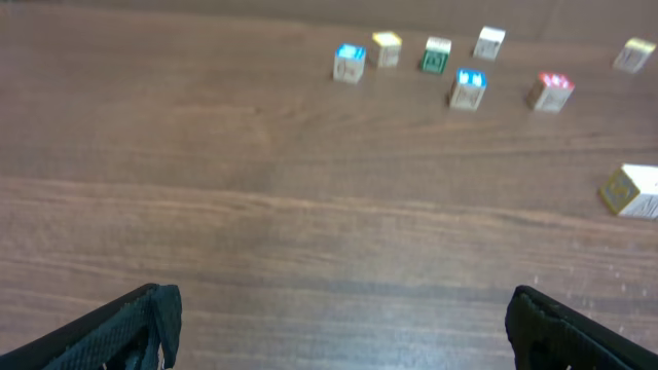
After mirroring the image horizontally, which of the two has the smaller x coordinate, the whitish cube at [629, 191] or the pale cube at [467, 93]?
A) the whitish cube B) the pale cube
A
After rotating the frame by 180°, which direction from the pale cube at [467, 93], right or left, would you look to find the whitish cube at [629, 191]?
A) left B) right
A
